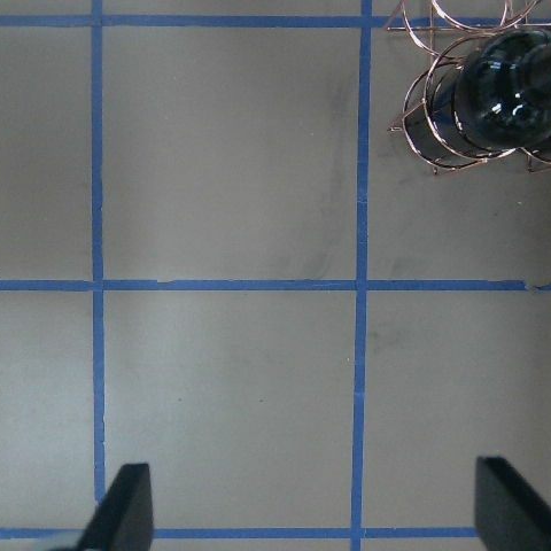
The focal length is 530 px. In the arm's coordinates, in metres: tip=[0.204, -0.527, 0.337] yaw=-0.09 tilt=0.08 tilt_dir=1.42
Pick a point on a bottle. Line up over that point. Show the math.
Bottle: at (503, 102)
Going straight down, the gripper lands at: (282, 334)
Gap right in the picture: about 0.129 m
Gap up in the picture: about 0.158 m
Picture right, in the arm's axes = (cos(yaw), sin(yaw)) = (cos(-0.09), sin(-0.09)) = (0.996, -0.090)
Picture up, in the arm's axes = (-sin(yaw), cos(yaw)) = (0.090, 0.996)
Move = gap right * picture right + gap up * picture up = 0.129 * (0.996, -0.090) + 0.158 * (0.090, 0.996) = (0.143, 0.146) m
New position = tip + move = (0.204, -0.527) + (0.143, 0.146) = (0.347, -0.381) m
Distance to move = sqrt(0.143^2 + 0.146^2) = 0.204 m
Lined up before the move (within 0.02 m)? 0.204 >= 0.02, so no
